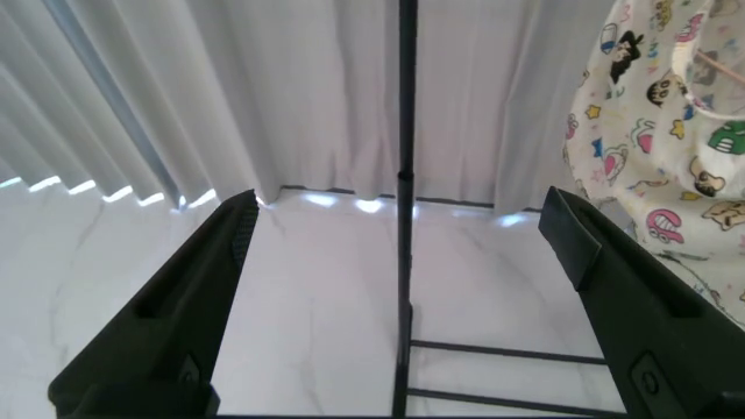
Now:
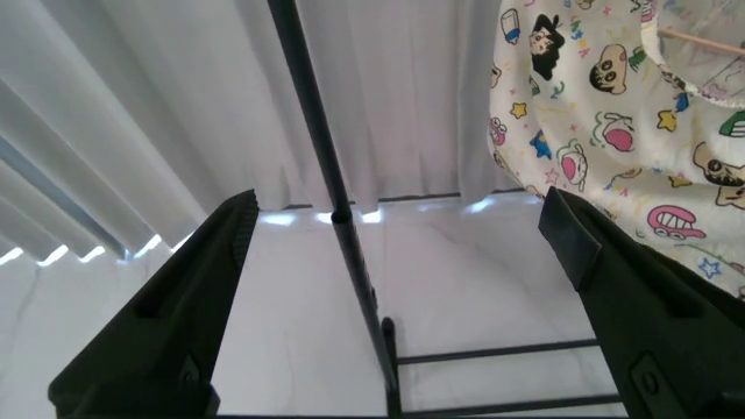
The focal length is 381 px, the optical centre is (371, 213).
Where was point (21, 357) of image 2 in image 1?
[80, 275]
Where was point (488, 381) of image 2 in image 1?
[492, 376]
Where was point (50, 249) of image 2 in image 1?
[117, 188]
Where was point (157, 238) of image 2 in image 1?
[212, 193]
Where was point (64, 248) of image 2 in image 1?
[129, 189]
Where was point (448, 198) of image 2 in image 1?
[482, 208]
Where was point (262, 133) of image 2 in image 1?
[325, 116]
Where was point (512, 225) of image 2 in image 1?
[539, 242]
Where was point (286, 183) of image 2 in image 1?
[334, 167]
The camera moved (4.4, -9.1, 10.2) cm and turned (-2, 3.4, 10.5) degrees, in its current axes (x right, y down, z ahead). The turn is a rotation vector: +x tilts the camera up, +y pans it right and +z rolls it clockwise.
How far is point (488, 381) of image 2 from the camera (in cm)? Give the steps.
In image 1: (492, 376)
Lens distortion: small
Corrected for the turn = (492, 376) rotated by (2, -3.4, -10.5) degrees = (492, 336)
Parallax in y = 336 - 381 = -45 px
Pixels from centre = 336 - 213 = 123 px
Depth = (focal length * move down - pixels from centre * move ahead) / parallax = (381 * (-9.1) - 123 * 10.2) / (-45) = (-3467.1 - 1254.6) / (-45) = -4721.7 / (-45) = 104.9 cm
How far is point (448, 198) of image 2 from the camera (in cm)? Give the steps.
In image 1: (482, 208)
Lens distortion: small
Corrected for the turn = (482, 208) rotated by (2, -3.4, -10.5) degrees = (454, 177)
Parallax in y = 177 - 198 = -21 px
Pixels from centre = 177 - 213 = -36 px
Depth = (focal length * move down - pixels from centre * move ahead) / parallax = (381 * (-9.1) - (-36) * 10.2) / (-21) = (-3467.1 - (-367.2)) / (-21) = -3099.9 / (-21) = 147.6 cm
